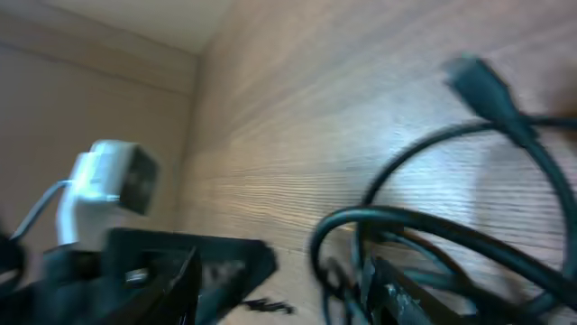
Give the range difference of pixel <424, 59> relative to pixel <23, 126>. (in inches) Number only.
-15.1
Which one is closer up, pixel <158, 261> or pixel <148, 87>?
pixel <158, 261>
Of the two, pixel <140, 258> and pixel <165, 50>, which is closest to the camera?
pixel <140, 258>
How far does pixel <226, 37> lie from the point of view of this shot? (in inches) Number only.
22.0
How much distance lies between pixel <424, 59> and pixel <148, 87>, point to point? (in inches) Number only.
26.0
